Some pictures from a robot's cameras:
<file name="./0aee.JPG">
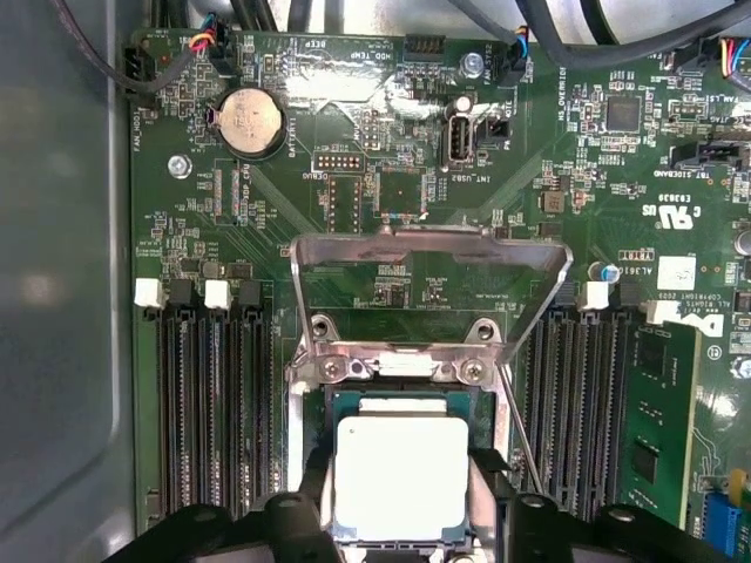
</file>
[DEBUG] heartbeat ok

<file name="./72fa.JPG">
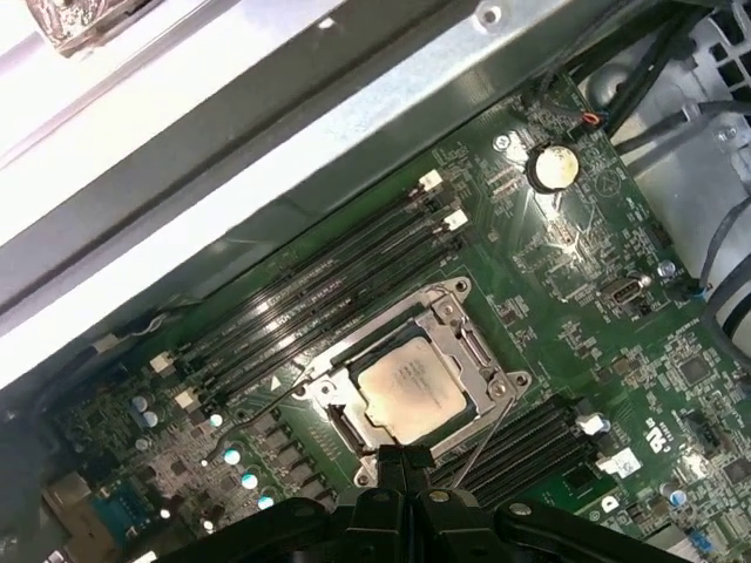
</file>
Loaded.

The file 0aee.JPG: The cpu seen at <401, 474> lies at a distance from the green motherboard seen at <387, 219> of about 3 inches.
